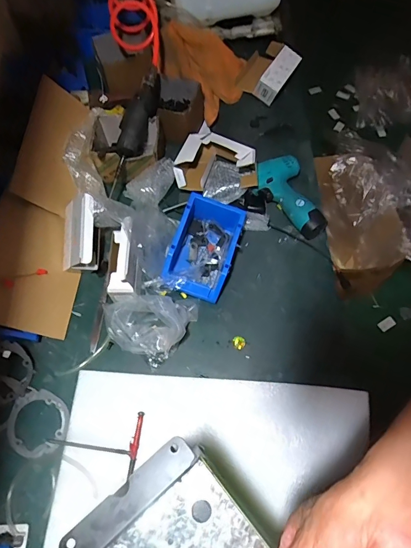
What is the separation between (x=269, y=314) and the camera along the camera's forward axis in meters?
0.72

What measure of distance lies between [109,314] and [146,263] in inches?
4.52

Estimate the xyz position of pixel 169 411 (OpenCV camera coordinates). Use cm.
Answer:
(-6.0, 23.4, 63.7)

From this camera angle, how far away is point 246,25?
0.92m

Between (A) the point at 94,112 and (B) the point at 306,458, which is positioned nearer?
(B) the point at 306,458

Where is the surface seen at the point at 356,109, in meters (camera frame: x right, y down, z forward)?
(0.728, -0.791, 1.811)

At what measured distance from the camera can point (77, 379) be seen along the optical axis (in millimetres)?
676

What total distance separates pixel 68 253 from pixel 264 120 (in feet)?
1.84

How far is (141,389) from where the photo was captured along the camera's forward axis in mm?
655

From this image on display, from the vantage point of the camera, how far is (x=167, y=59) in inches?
35.19

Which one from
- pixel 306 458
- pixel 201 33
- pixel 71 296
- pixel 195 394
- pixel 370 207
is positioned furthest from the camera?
pixel 370 207

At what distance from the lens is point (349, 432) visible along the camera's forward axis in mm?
586

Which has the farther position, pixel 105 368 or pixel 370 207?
pixel 370 207

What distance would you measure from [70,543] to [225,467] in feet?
1.04

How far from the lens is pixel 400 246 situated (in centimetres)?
120.4

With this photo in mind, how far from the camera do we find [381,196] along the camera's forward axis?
124.5 cm

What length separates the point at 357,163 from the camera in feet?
4.25

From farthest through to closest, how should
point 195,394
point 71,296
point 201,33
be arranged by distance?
point 201,33
point 71,296
point 195,394

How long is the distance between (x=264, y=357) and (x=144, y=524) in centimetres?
37.7

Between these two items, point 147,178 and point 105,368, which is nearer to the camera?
point 105,368

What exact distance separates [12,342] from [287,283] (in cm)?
51.7

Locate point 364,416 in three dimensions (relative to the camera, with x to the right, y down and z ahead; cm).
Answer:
(25.3, 22.8, 59.9)

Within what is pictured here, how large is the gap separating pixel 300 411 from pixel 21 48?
101.5 centimetres
